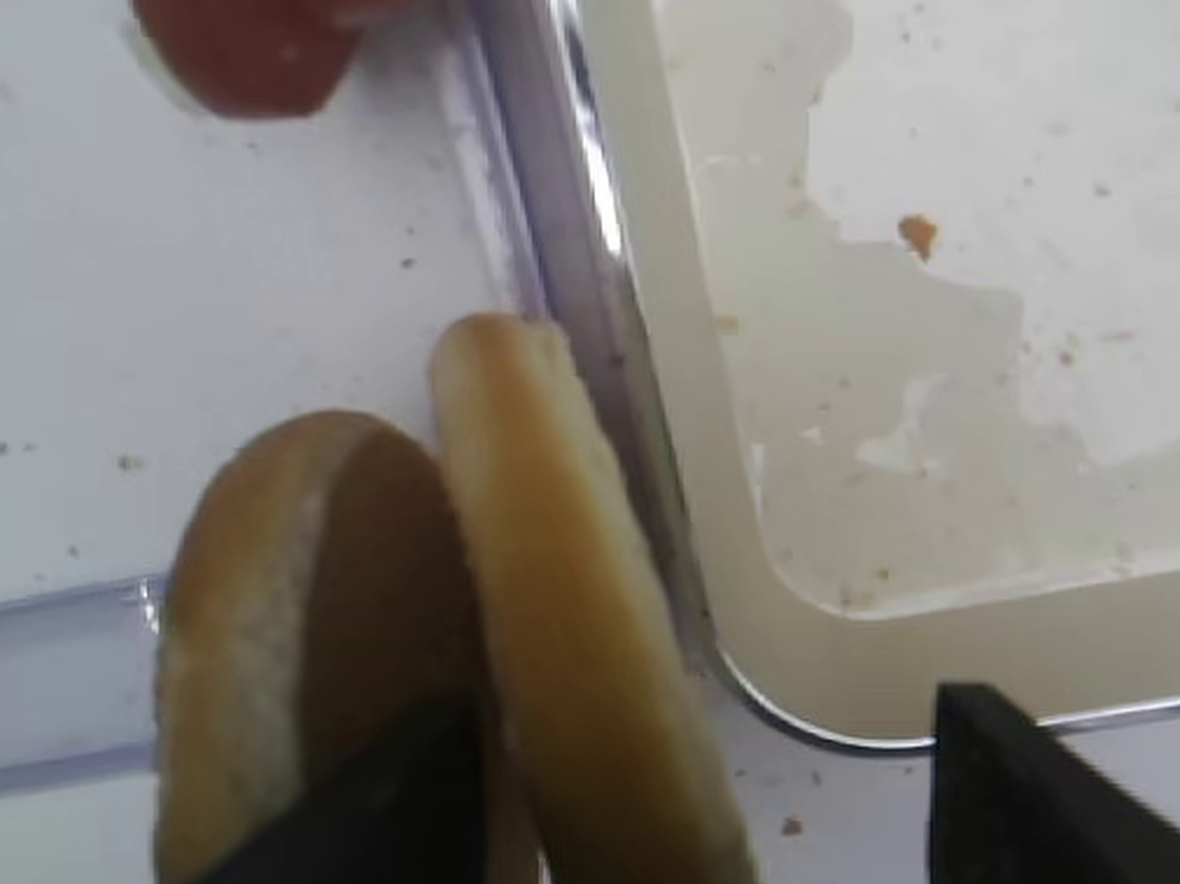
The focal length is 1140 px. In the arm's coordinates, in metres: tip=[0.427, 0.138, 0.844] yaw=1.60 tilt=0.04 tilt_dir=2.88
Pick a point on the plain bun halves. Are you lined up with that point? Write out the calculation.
Plain bun halves: at (584, 726)
Spot straight below the gripper: (709, 769)
Gap right in the image ≈ -0.010 m
Gap up in the image ≈ 0.018 m
Image right, in the arm's axes = (cos(yaw), sin(yaw)) = (cos(1.60), sin(1.60)) = (-0.029, 1.000)
Image up, in the arm's axes = (-sin(yaw), cos(yaw)) = (-1.000, -0.029)
Move = gap right × image right + gap up × image up = -0.010 × (-0.029, 1.000) + 0.018 × (-1.000, -0.029) = (-0.018, -0.011) m
Goal = tip + move = (0.427, 0.138) + (-0.018, -0.011) = (0.409, 0.127) m
Distance to move = √((-0.018)² + (-0.011)²) = 0.021 m
Lined up (within 0.02 m)? 0.021 ≥ 0.02, so no
